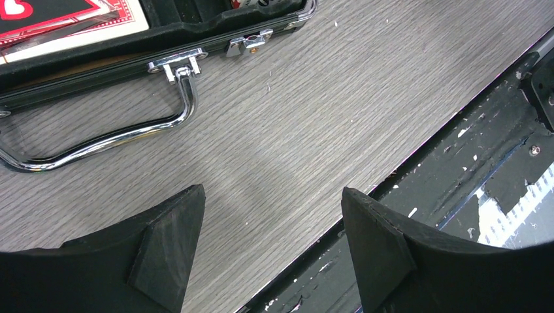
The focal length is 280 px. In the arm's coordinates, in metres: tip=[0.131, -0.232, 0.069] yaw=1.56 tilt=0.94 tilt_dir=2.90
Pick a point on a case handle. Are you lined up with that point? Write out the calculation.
Case handle: pixel (19, 163)
Spot straight below the gripper: (248, 185)
Error right in the picture ≈ -0.130 m
Error up in the picture ≈ 0.016 m
Picture right, in the arm's axes = (cos(yaw), sin(yaw)) = (cos(1.56), sin(1.56)) = (0.011, 1.000)
Picture up, in the arm's axes = (-sin(yaw), cos(yaw)) = (-1.000, 0.011)
Move = error right × picture right + error up × picture up = -0.130 × (0.011, 1.000) + 0.016 × (-1.000, 0.011) = (-0.017, -0.130) m
New position = tip + move = (0.131, -0.232) + (-0.017, -0.130) = (0.114, -0.362) m
Distance to move = √((-0.017)² + (-0.130)²) = 0.131 m
Lined up (within 0.02 m)? 0.131 ≥ 0.02, so no
